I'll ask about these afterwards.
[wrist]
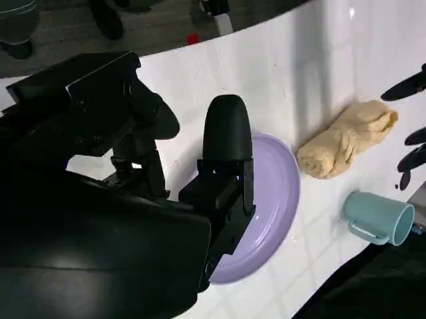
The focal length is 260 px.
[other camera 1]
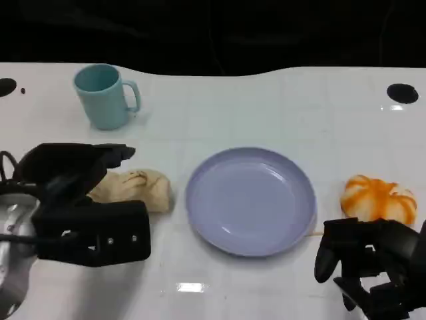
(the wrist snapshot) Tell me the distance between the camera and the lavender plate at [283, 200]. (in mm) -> 394
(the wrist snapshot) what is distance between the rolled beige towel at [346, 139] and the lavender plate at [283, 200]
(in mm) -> 127
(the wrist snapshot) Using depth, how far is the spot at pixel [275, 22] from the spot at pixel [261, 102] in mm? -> 105
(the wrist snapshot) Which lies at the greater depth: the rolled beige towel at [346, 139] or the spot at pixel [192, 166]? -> rolled beige towel at [346, 139]
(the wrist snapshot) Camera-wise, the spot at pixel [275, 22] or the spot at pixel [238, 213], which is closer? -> spot at pixel [238, 213]
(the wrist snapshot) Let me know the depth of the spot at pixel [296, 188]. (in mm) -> 384
